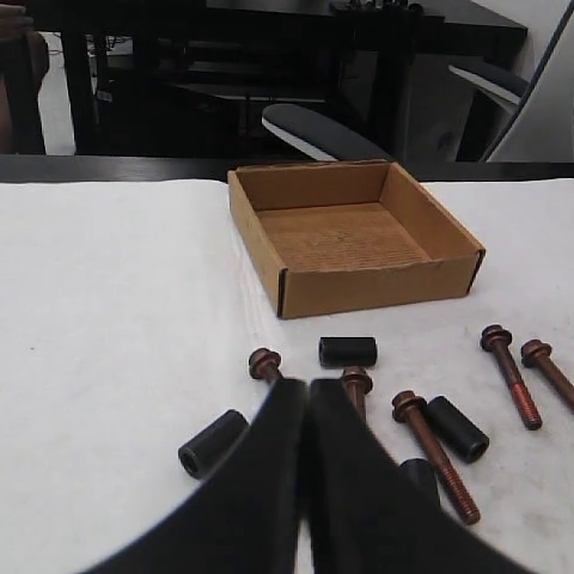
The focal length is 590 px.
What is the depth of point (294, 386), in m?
0.110
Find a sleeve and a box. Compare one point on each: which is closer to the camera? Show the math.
Sleeve: at (213, 443), depth: about 27.7 cm
Box: at (379, 281), depth: about 38.7 cm
Compare the depths: 27.7 < 38.7
Closer to the camera: sleeve
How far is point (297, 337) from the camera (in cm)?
36.6
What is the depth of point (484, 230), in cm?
50.8
